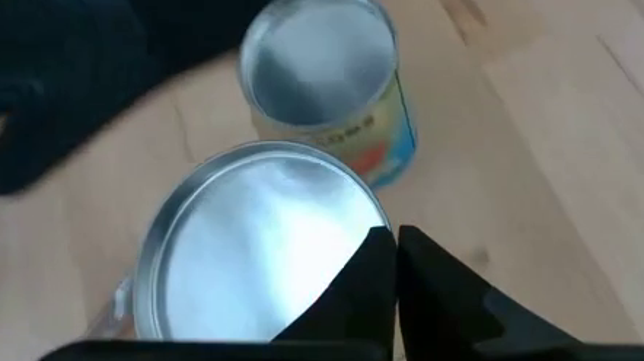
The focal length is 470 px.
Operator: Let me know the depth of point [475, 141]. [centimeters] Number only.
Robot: 26.4
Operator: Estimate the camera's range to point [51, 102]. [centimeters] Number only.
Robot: 33.7
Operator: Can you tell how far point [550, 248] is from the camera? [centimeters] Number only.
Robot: 23.9
